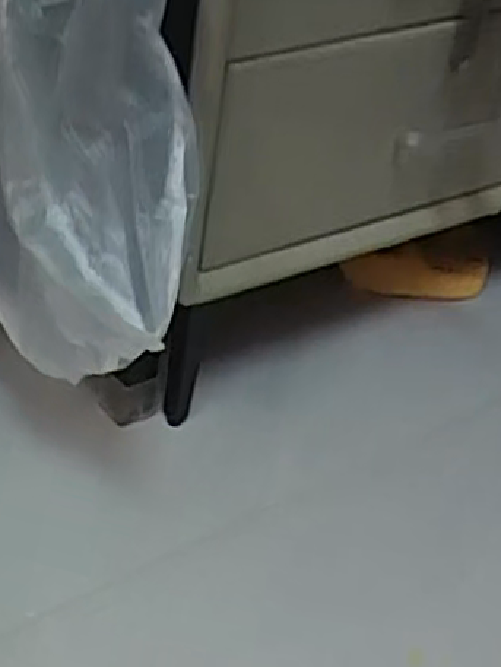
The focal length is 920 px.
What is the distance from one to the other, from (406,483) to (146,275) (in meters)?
0.379

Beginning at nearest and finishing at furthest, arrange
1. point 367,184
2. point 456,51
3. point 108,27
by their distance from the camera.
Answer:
point 108,27 → point 456,51 → point 367,184

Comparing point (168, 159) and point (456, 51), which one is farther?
point (456, 51)

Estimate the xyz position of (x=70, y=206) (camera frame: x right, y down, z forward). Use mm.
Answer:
(-112, -77, 580)

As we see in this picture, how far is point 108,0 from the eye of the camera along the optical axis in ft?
1.785

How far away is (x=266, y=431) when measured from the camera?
81.6cm

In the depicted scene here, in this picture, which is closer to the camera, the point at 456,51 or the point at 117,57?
the point at 117,57

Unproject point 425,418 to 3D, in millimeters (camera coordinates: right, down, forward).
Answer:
(158, 80, 872)

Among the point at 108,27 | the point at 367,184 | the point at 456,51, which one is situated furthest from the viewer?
the point at 367,184

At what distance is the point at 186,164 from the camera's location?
60.5cm

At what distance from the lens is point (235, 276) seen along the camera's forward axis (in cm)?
75.5

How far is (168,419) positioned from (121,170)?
0.893 ft

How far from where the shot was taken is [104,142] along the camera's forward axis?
0.579 meters

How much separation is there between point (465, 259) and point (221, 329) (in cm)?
34.3

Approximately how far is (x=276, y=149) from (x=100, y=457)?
0.290 meters

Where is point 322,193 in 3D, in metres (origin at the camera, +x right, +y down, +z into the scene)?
(0.059, -0.118, 0.863)

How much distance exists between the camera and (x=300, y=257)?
786mm

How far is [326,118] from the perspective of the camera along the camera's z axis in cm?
76.8

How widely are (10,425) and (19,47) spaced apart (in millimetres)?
327

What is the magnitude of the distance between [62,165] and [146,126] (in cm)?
5.6

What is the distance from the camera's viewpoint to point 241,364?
2.673ft

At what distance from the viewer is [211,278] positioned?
740 mm
